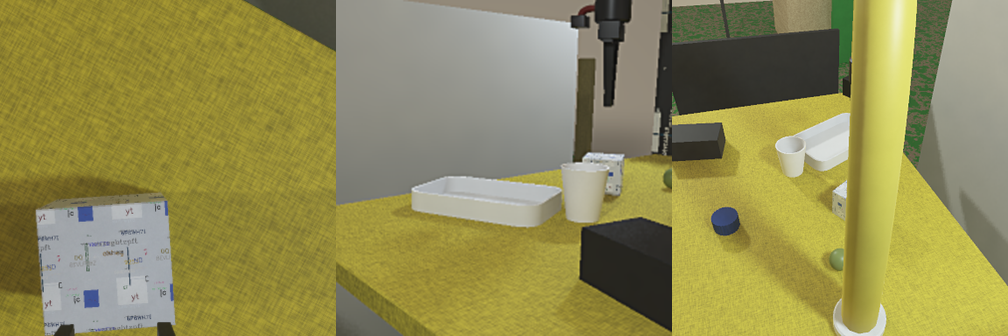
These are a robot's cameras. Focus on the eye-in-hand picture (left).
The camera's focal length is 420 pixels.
3D distance between the surface at <195, 209> and the surface at <254, 66> (inches): 4.6
3D distance between the box seen at <105, 262> and the surface at <207, 239> (inches): 3.9
3D distance between the surface at <244, 29> and the surface at <295, 51> (inches): 1.7
3D distance between the surface at <146, 59> and the surface at <210, 315> (inches): 7.9
lens-to-box seen at <105, 262> distance (inches): 9.6
measured depth of the surface at <254, 66> (inches): 12.5
depth to the surface at <195, 209> (inches): 12.5
viewer distance to the surface at <207, 239> (inches): 12.5
